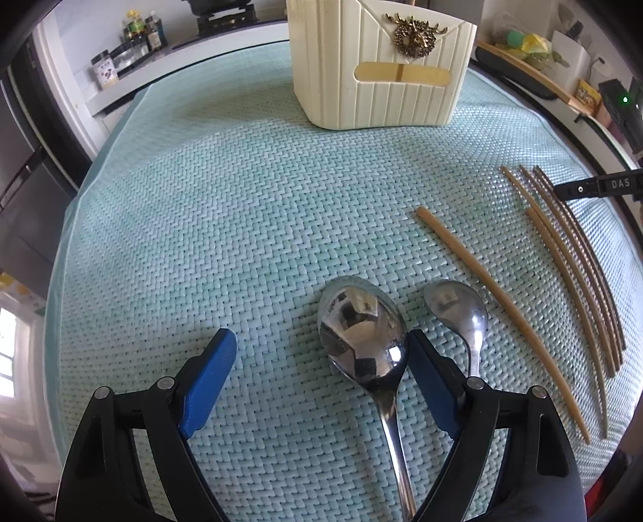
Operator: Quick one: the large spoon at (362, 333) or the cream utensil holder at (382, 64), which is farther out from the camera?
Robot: The cream utensil holder
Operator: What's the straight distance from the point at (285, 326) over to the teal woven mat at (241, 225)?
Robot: Roughly 74 millimeters
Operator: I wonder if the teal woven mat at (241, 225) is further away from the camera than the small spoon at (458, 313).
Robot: Yes
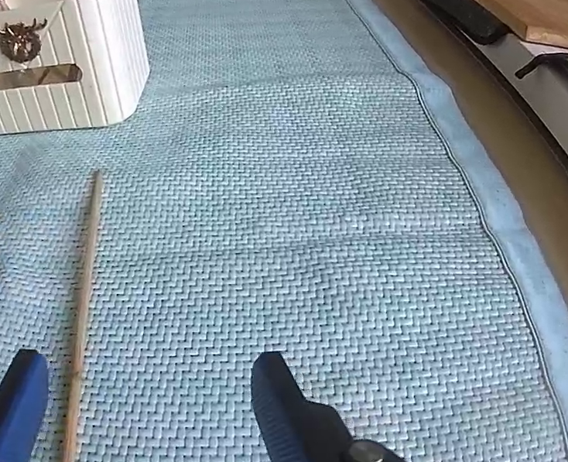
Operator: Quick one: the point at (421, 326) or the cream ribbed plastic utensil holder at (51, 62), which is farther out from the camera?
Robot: The cream ribbed plastic utensil holder at (51, 62)
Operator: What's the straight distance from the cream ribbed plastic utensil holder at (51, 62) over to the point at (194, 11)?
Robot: Roughly 325 millimeters
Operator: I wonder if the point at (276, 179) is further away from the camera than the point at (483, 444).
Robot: Yes
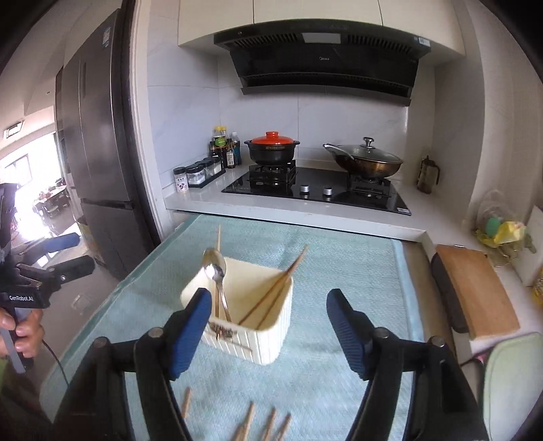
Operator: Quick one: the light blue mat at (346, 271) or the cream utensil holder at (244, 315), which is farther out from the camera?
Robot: The light blue mat
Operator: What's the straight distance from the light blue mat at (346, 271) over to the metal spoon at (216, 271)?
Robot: Roughly 340 millimeters
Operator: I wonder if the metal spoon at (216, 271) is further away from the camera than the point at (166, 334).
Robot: Yes
